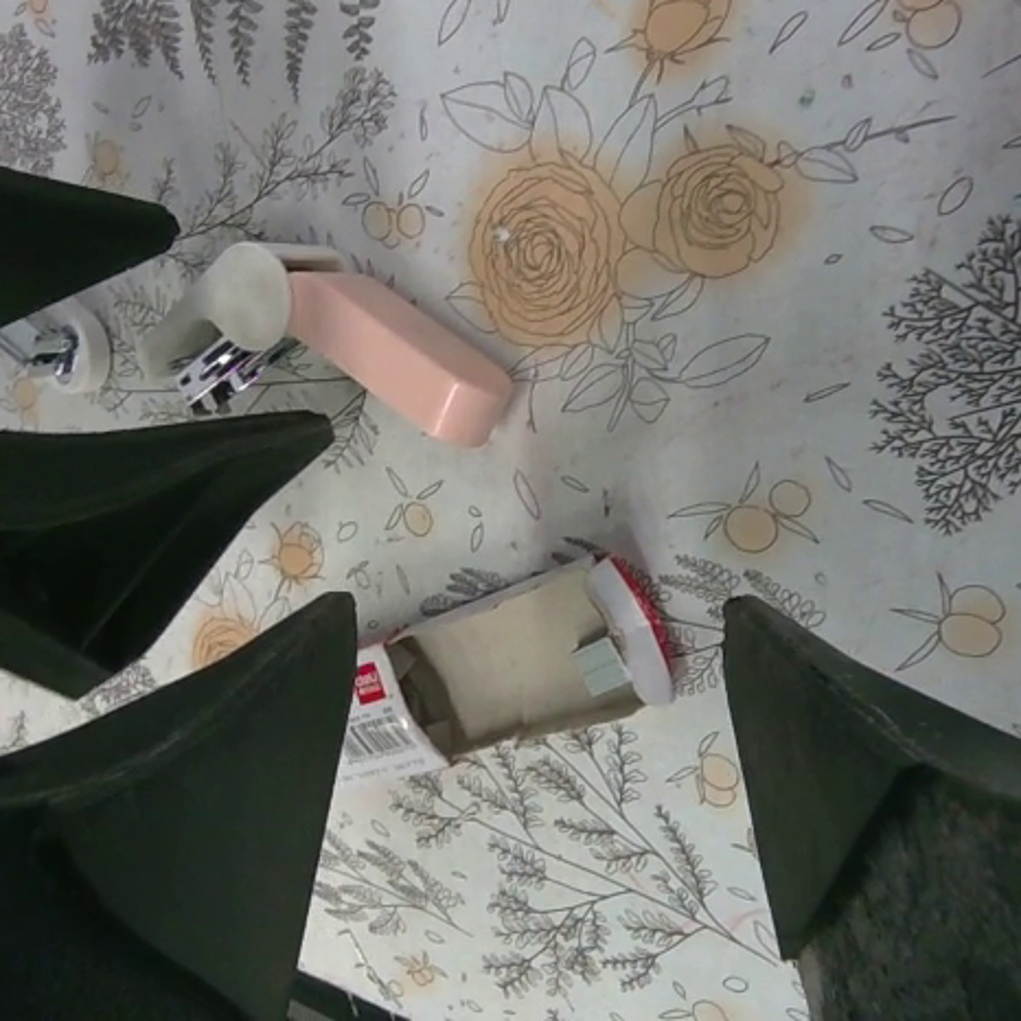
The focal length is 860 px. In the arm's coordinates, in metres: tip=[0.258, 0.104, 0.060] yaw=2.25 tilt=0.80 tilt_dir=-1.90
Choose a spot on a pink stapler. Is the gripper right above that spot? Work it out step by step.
Pink stapler: at (264, 299)
Spot straight below the gripper: (658, 538)
Offset right in the image: about -0.090 m
Offset up in the image: about 0.054 m
Image right, in the arm's axes = (cos(yaw), sin(yaw)) = (cos(2.25), sin(2.25)) = (-0.628, 0.778)
Image up, in the arm's axes = (-sin(yaw), cos(yaw)) = (-0.778, -0.628)
Move = offset right * image right + offset up * image up = -0.090 * (-0.628, 0.778) + 0.054 * (-0.778, -0.628) = (0.015, -0.104) m
New position = tip + move = (0.258, 0.104) + (0.015, -0.104) = (0.273, 0.000) m
Distance to move = sqrt(0.015^2 + (-0.104)^2) = 0.105 m
Lined up (within 0.02 m)? 0.105 >= 0.02, so no
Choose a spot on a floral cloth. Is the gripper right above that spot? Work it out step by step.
Floral cloth: at (844, 266)
Spot straight below the gripper: (658, 538)
Offset right in the image: about 0.036 m
Offset up in the image: about 0.059 m
Image right, in the arm's axes = (cos(yaw), sin(yaw)) = (cos(2.25), sin(2.25)) = (-0.628, 0.778)
Image up, in the arm's axes = (-sin(yaw), cos(yaw)) = (-0.778, -0.628)
Move = offset right * image right + offset up * image up = 0.036 * (-0.628, 0.778) + 0.059 * (-0.778, -0.628) = (-0.069, -0.009) m
New position = tip + move = (0.258, 0.104) + (-0.069, -0.009) = (0.189, 0.095) m
Distance to move = sqrt((-0.069)^2 + (-0.009)^2) = 0.070 m
Lined up (within 0.02 m)? 0.070 >= 0.02, so no
